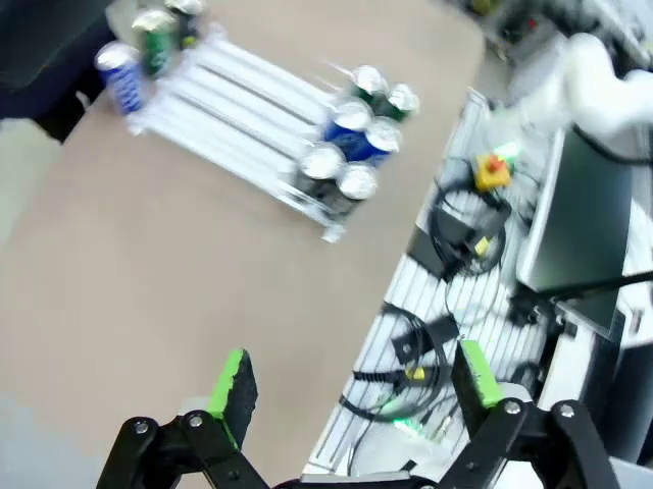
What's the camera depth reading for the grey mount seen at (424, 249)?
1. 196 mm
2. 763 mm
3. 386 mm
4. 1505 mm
2
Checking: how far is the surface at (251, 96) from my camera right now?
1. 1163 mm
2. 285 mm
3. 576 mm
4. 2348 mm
3
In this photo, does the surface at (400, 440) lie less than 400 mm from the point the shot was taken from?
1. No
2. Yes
1
